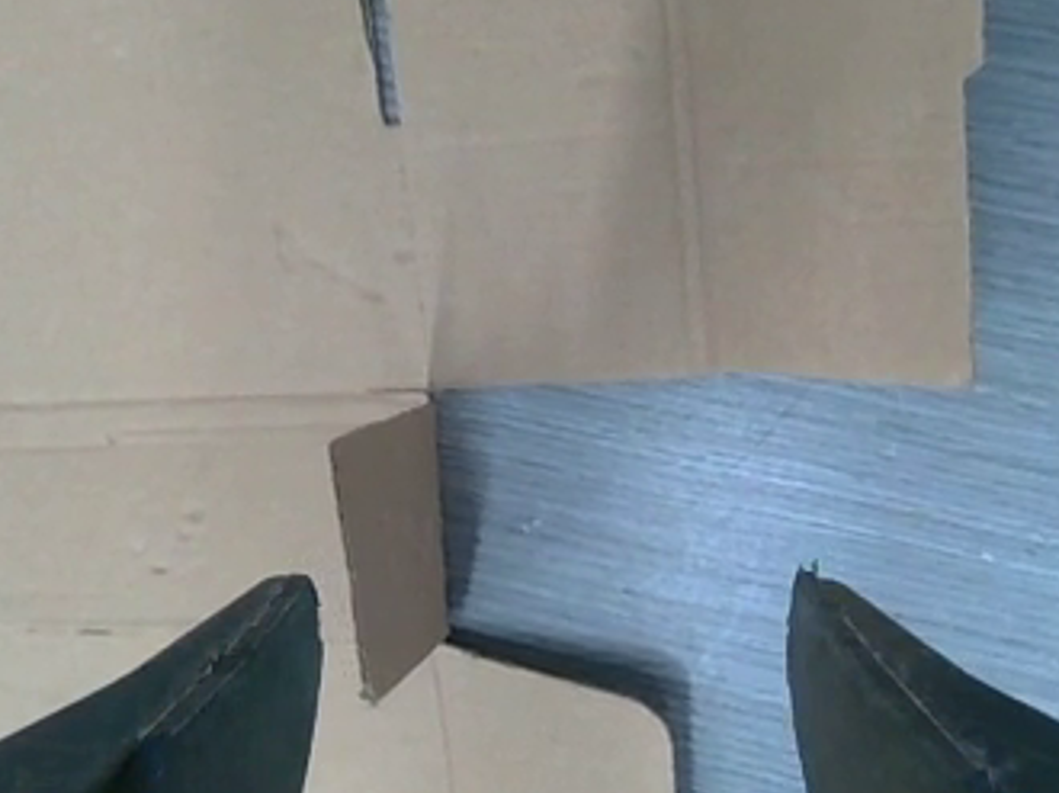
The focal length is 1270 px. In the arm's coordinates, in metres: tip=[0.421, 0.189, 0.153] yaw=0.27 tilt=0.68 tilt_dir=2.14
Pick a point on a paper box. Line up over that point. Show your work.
Paper box: pixel (117, 78)
Where the gripper would land: (692, 388)
Gap right in the picture ≈ -0.133 m
Gap up in the picture ≈ 0.067 m
Picture right, in the arm's axes = (cos(yaw), sin(yaw)) = (cos(0.27), sin(0.27)) = (0.964, 0.267)
Picture up, in the arm's axes = (-sin(yaw), cos(yaw)) = (-0.267, 0.964)
Move = gap right · picture right + gap up · picture up = -0.133 · (0.964, 0.267) + 0.067 · (-0.267, 0.964) = (-0.146, 0.029) m
New position = tip + move = (0.421, 0.189) + (-0.146, 0.029) = (0.275, 0.218) m
Distance to move = √((-0.146)² + 0.029²) = 0.149 m
Lined up before the move (within 0.02 m)? 0.149 ≥ 0.02, so no
